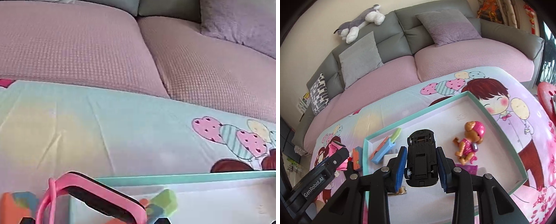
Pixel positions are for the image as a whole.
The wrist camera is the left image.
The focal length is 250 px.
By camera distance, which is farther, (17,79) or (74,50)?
(74,50)

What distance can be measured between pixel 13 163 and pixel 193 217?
0.201m

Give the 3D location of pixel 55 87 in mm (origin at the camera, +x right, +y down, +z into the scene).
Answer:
(-121, -39, 356)

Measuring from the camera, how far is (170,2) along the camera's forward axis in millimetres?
854

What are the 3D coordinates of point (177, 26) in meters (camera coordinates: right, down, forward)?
(0.136, -0.285, 0.785)

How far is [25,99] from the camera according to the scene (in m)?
0.316

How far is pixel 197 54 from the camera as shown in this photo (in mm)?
608

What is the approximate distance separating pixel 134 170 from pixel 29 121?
0.141 metres

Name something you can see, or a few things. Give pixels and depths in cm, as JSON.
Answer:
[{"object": "printed sheet", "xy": [21, 132], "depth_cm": 26.8}, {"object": "sofa", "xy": [29, 43], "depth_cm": 45.3}]

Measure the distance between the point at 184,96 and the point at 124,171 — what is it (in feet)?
0.881

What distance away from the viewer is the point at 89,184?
11.1 cm

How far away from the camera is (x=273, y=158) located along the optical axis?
36.1cm

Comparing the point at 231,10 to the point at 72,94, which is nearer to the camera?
the point at 72,94

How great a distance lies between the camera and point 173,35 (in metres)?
0.704

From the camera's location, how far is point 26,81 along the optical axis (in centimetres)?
35.5

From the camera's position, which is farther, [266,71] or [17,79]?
[266,71]

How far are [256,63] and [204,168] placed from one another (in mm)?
549

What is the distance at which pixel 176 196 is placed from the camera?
0.257 meters
